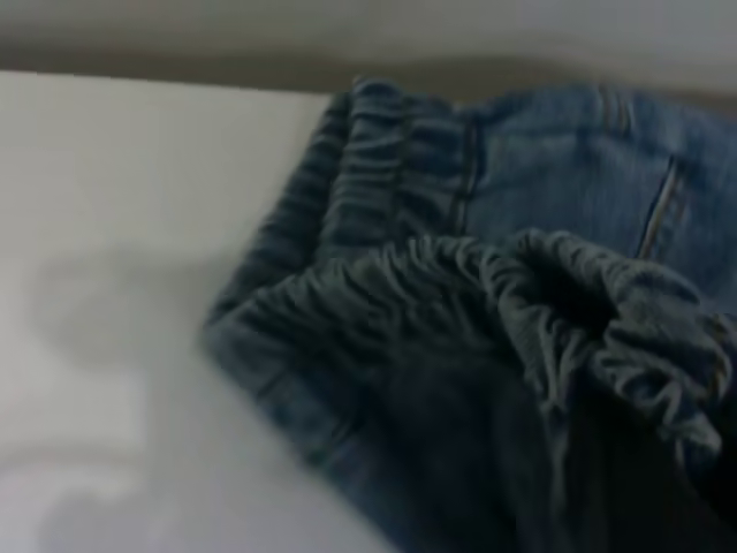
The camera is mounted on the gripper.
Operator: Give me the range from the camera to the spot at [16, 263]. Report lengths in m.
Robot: about 0.292 meters
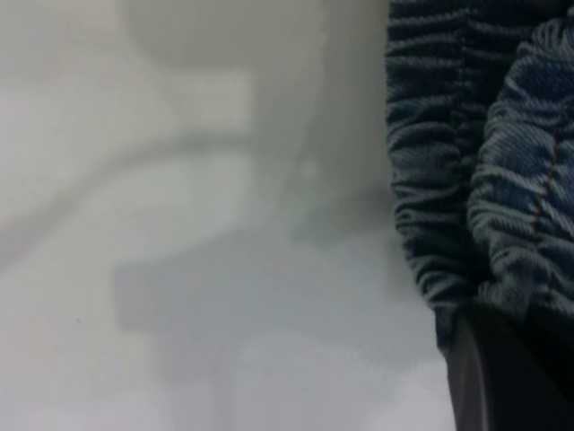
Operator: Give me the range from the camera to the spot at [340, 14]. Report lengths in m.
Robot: about 0.238 meters
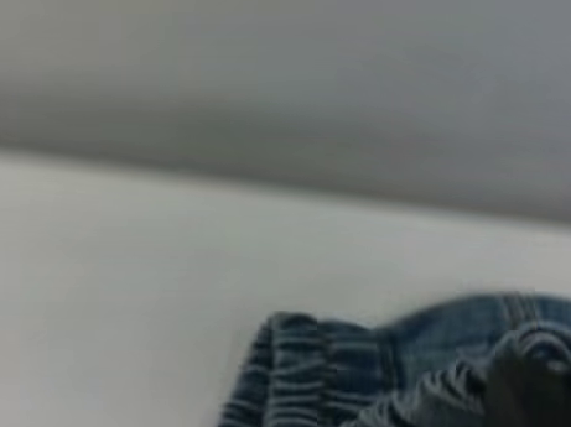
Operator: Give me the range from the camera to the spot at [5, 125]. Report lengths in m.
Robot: about 0.471 meters
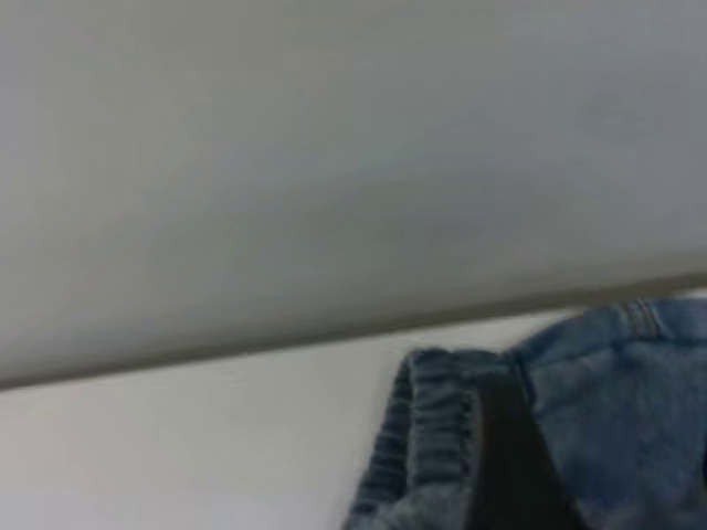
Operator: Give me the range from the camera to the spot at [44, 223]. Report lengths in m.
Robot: about 0.409 meters
